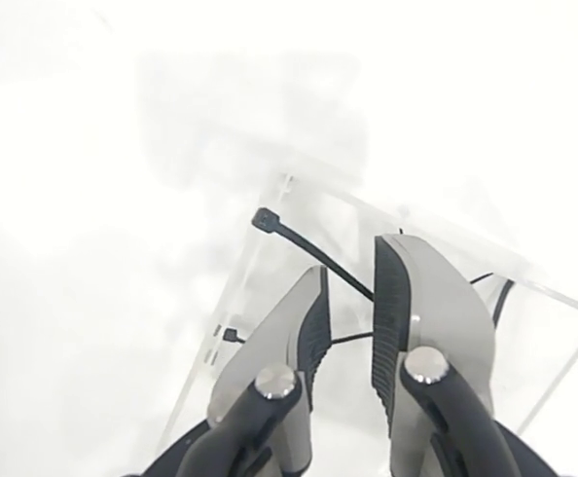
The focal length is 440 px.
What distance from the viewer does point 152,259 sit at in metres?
0.154

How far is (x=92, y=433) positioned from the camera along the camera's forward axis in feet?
0.579

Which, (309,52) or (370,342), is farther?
(370,342)

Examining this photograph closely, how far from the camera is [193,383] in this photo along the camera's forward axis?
166mm

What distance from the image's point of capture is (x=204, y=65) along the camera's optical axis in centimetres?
13.4

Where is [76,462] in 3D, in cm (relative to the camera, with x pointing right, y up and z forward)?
(-8.2, -9.0, 18.1)

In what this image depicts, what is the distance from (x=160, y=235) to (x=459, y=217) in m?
0.099

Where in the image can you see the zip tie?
[299, 241]

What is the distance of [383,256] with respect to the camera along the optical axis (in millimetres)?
113

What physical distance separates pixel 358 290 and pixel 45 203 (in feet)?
0.342

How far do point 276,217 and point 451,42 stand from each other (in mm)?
74

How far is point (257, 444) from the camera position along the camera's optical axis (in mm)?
75

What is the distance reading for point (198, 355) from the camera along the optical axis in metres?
0.162

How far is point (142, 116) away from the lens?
141 mm

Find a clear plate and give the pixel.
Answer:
(541, 334)

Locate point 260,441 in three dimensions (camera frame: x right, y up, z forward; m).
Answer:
(-0.004, -0.036, 0.075)

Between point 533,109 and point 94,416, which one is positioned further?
point 94,416

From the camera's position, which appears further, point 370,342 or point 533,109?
point 370,342

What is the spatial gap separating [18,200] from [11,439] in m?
0.096
